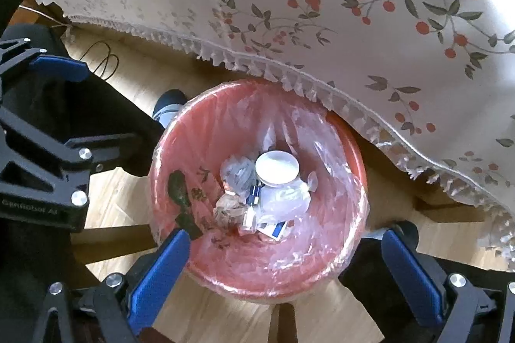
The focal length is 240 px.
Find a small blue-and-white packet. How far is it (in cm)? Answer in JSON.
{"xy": [277, 228], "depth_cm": 51.3}
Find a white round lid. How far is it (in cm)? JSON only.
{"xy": [277, 168], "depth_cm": 48.4}
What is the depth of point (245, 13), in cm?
20.3
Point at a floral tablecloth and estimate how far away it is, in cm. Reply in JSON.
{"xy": [364, 4], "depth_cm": 13.4}
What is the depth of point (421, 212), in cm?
56.5
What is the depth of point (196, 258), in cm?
29.5
